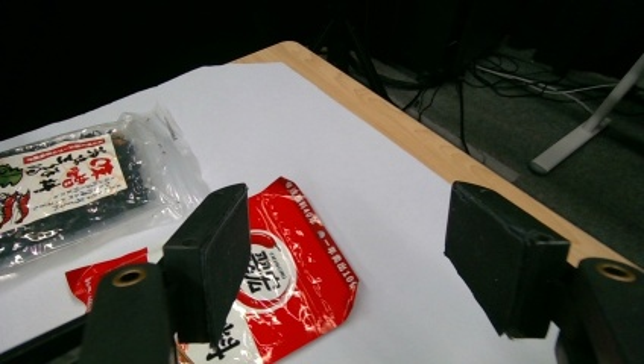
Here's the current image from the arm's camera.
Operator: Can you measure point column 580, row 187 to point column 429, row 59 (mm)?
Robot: 818
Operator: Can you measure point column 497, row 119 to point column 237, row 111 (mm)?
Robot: 1387
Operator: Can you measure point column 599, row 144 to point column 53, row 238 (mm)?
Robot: 1795
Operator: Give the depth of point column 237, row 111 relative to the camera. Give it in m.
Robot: 0.453
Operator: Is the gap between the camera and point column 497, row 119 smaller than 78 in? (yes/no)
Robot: Yes
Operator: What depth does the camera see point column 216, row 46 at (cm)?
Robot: 112.0
